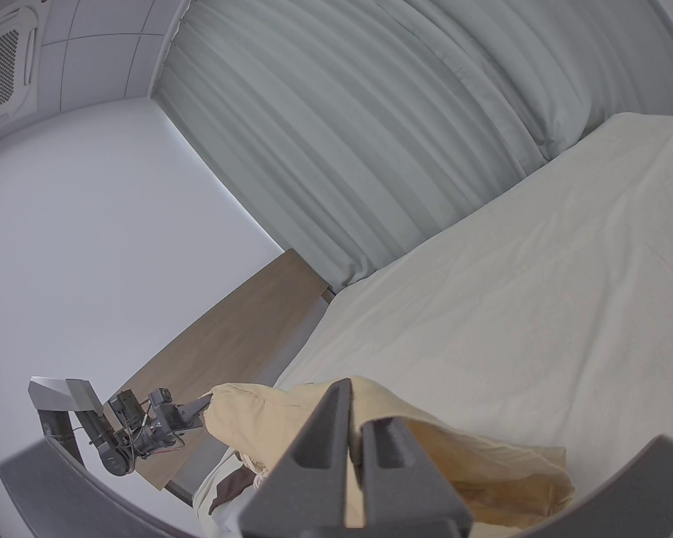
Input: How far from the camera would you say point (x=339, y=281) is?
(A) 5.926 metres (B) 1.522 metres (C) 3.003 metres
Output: B
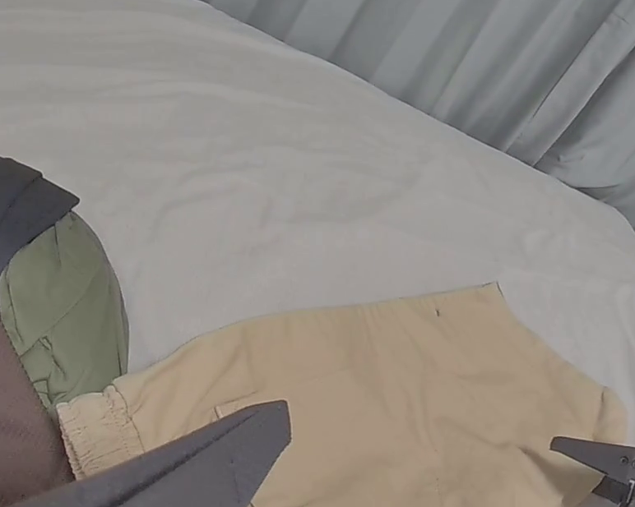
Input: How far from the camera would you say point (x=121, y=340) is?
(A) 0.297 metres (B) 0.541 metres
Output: A
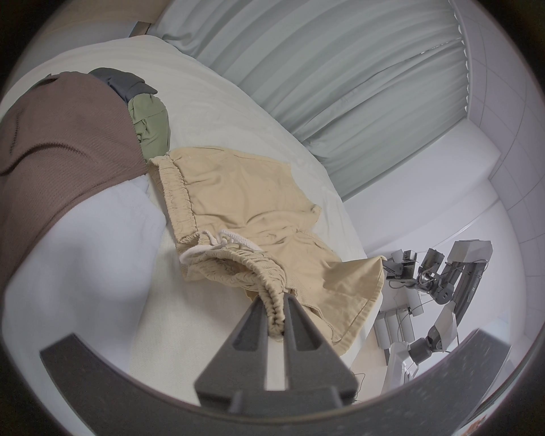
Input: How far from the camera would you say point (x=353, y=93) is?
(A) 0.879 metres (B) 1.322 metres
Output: A
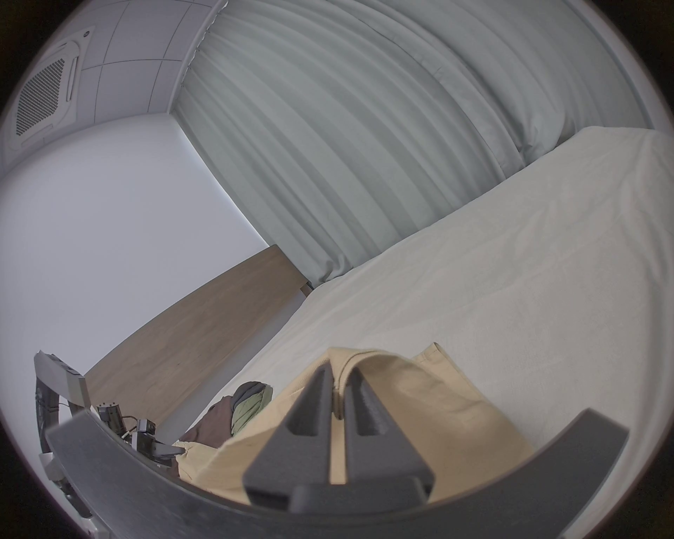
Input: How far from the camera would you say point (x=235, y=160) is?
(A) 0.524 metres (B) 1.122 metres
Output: B
